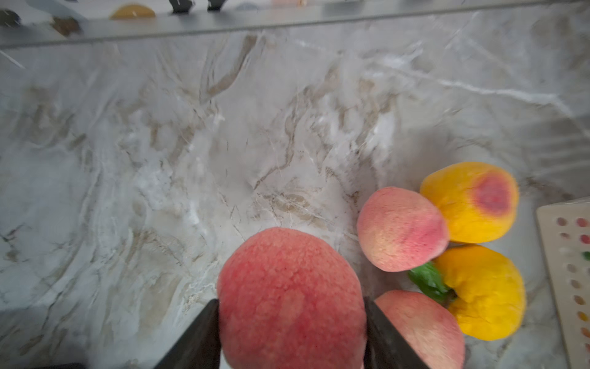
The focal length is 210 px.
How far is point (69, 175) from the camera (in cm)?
21.2
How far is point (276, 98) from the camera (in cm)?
22.8
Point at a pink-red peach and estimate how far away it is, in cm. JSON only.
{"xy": [293, 317], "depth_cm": 7.5}
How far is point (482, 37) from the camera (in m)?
0.25
